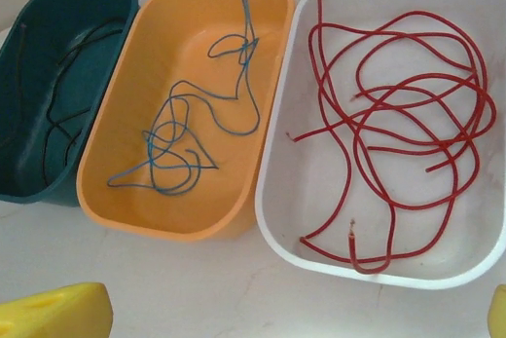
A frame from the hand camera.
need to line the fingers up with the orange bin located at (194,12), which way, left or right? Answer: left
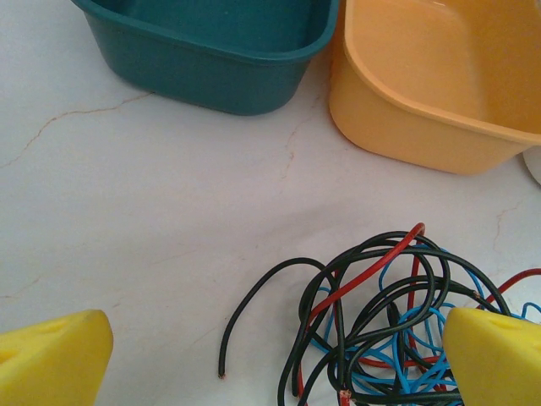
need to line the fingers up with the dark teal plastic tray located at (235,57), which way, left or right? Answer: left
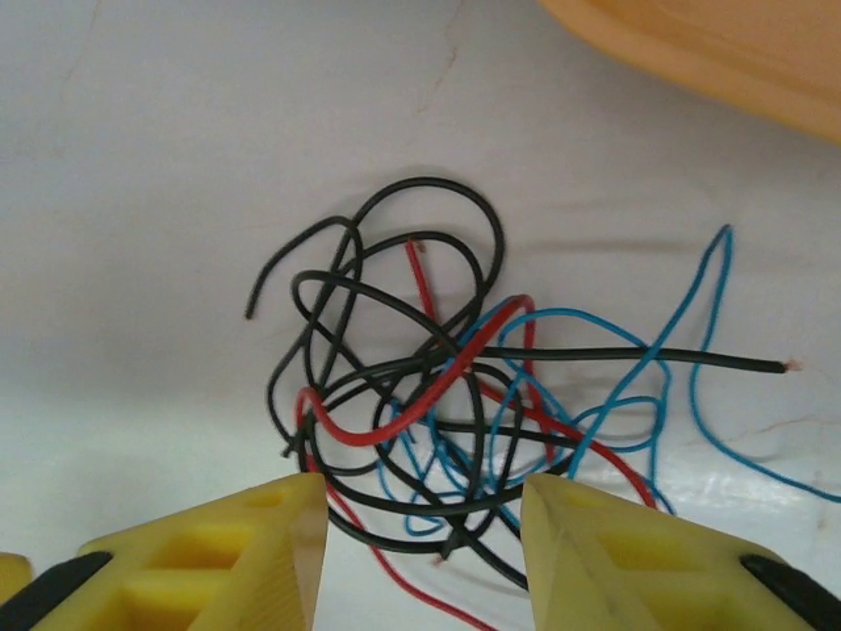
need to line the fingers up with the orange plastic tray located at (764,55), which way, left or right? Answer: right
